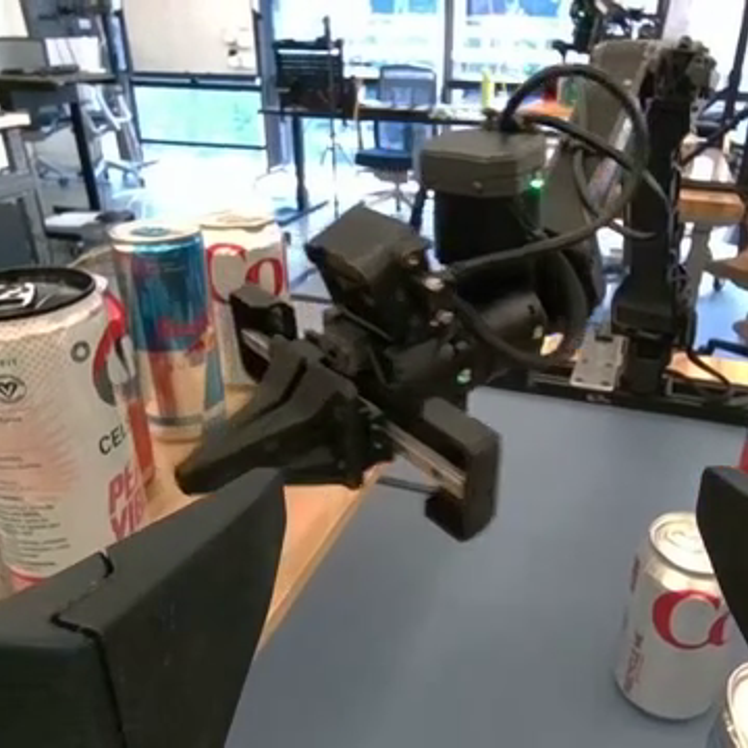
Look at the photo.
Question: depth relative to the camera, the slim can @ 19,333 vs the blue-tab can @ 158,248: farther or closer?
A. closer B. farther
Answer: A

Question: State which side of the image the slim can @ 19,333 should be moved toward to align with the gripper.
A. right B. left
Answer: A

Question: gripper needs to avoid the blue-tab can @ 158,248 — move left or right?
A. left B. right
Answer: B

